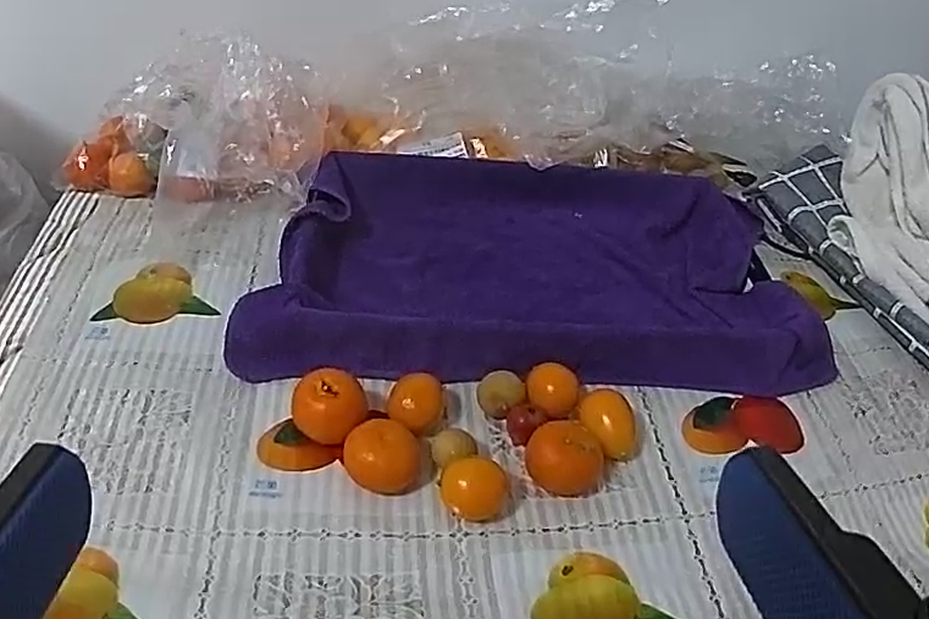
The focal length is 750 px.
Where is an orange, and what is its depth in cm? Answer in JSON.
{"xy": [326, 405], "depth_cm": 38.7}
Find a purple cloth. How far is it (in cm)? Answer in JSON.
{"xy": [414, 263], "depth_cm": 53.8}
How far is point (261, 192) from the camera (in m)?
0.587
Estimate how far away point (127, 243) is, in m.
0.545
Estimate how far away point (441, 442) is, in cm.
38.3
